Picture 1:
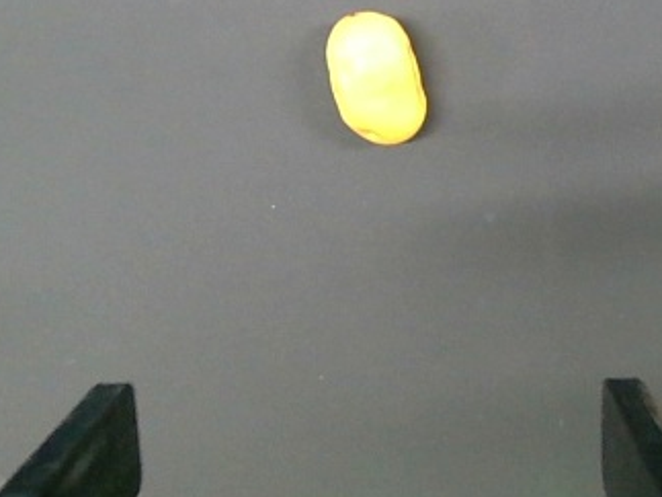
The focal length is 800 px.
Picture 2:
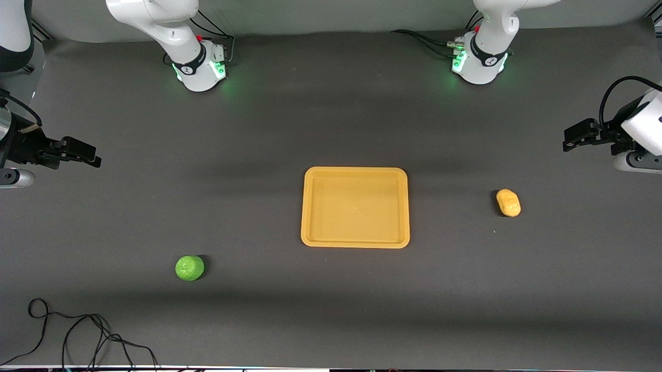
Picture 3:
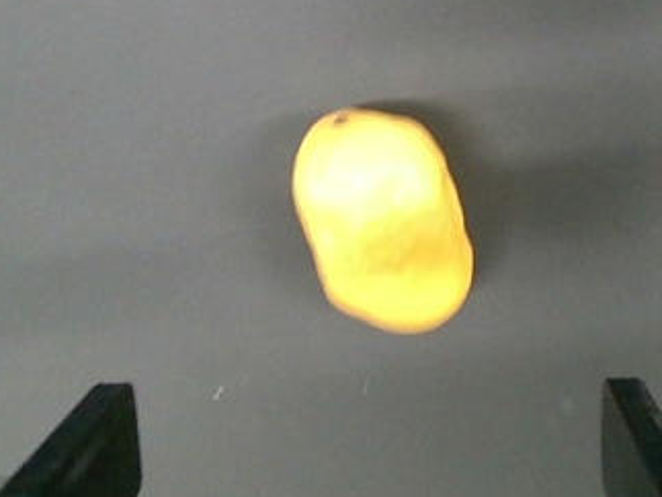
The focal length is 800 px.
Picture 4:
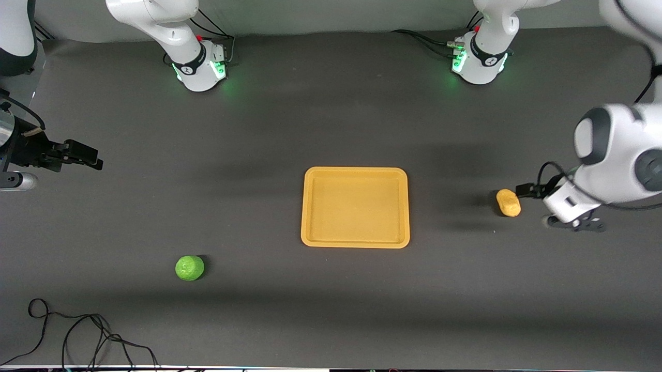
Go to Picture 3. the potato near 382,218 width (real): 5.7 centimetres
